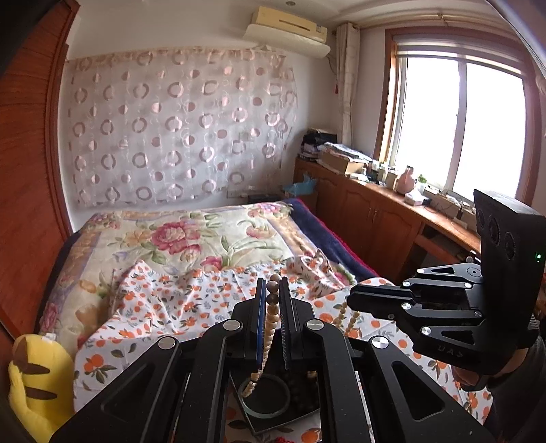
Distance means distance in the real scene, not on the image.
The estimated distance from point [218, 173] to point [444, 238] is 1.99 m.
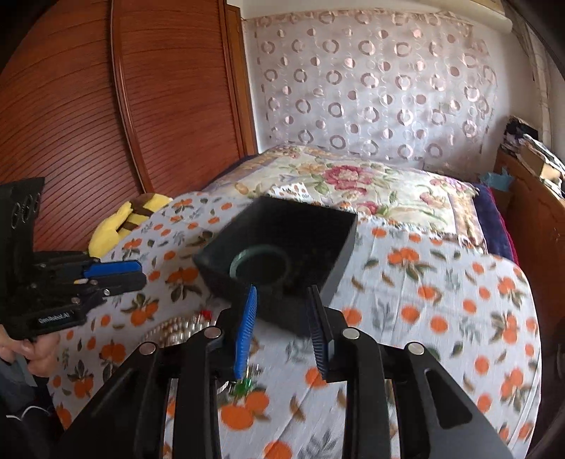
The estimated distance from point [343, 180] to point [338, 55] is 1.36 m.
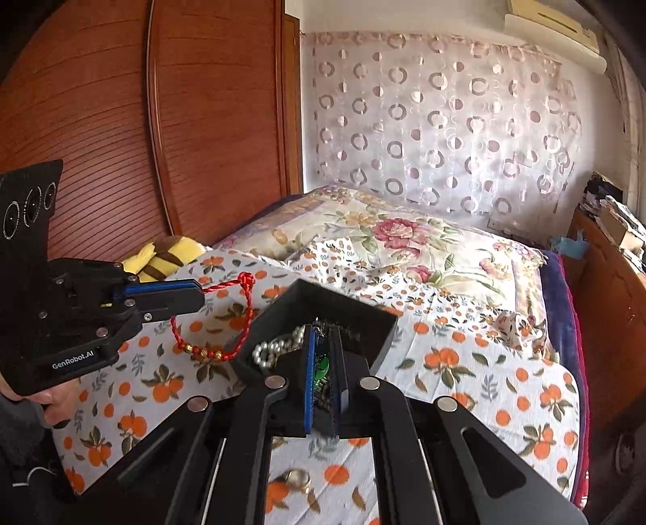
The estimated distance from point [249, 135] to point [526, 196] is 1.95 m.
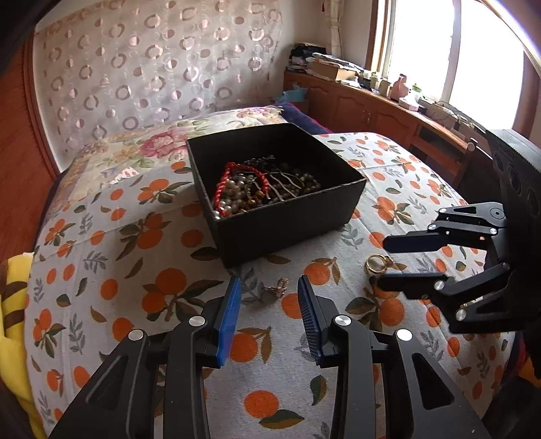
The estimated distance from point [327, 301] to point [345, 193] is 0.09 m.
